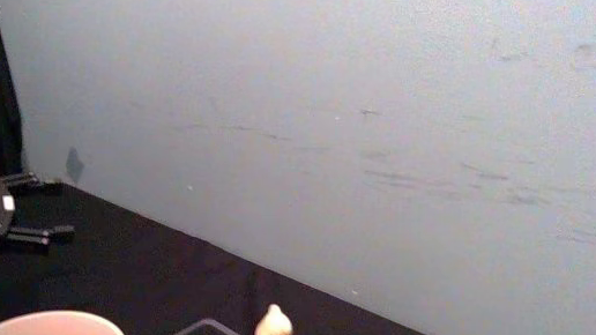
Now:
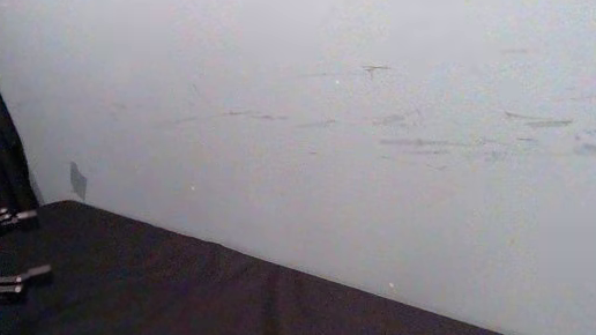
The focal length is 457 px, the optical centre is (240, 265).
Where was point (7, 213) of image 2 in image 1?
[35, 177]
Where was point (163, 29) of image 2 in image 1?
[191, 46]
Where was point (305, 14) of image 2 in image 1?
[319, 59]
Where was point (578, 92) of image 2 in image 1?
[514, 157]
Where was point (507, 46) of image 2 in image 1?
[470, 114]
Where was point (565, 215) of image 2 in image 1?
[496, 248]
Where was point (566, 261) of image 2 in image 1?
[493, 285]
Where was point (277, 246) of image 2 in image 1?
[260, 249]
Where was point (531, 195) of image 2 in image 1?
[474, 230]
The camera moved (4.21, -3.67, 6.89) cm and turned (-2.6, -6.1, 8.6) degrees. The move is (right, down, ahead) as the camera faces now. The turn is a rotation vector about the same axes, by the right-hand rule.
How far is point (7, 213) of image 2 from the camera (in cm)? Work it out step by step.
Match in image 1: (35, 177)
Lens distortion: small
Corrected for the turn = (35, 177) rotated by (2.6, 6.1, -8.6) degrees = (78, 187)
Disparity in x = 78 - 7 = 71 px
Pixels from centre = 78 - 240 = -162 px
Depth = (focal length × move right - pixels from centre × move ahead) / disparity = (457 × 4.21 - (-162) × 6.89) / 71 = (1923.97 - (-1116.18)) / 71 = 3040.15 / 71 = 42.8 cm
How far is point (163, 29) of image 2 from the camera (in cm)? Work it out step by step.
Match in image 1: (191, 46)
Lens distortion: small
Corrected for the turn = (191, 46) rotated by (2.6, 6.1, -8.6) degrees = (205, 29)
Disparity in x = 205 - 163 = 42 px
Pixels from centre = 205 - 240 = -35 px
Depth = (focal length × move right - pixels from centre × move ahead) / disparity = (457 × 4.21 - (-35) × 6.89) / 42 = (1923.97 - (-241.15)) / 42 = 2165.12 / 42 = 51.6 cm
